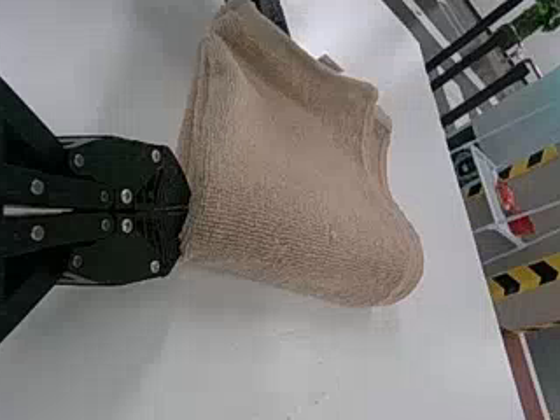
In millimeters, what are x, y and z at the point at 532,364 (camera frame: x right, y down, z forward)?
(1764, 1086, 2466)

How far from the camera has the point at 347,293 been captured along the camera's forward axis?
0.825 ft

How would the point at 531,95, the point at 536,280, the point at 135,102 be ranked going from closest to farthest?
1. the point at 135,102
2. the point at 536,280
3. the point at 531,95

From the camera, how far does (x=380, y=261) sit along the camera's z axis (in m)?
0.258

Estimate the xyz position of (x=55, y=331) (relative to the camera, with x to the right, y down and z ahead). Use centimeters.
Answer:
(-9.1, 4.9, 16.4)

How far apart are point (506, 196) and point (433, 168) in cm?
163.9

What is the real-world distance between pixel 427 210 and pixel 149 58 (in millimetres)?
331

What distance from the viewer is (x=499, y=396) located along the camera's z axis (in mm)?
356

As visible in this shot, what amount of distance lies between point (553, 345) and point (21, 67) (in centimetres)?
378.7

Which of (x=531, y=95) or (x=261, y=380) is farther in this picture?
(x=531, y=95)

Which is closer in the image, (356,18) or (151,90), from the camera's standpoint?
(151,90)

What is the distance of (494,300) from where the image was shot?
202.1 cm

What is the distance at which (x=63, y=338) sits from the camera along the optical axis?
0.541 feet

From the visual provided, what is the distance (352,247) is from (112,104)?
6.87 inches

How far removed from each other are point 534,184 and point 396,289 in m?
2.159

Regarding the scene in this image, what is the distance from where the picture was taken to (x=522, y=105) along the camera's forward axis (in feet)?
7.259

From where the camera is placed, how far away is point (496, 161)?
221.4 cm

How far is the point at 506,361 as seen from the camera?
39.4 cm

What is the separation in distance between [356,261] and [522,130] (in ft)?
7.948

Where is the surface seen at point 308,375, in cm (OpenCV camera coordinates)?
(1.8, 10.0, 22.9)

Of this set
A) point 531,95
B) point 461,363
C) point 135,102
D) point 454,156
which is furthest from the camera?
point 454,156

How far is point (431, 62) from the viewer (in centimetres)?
197.0

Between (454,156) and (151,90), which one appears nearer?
(151,90)
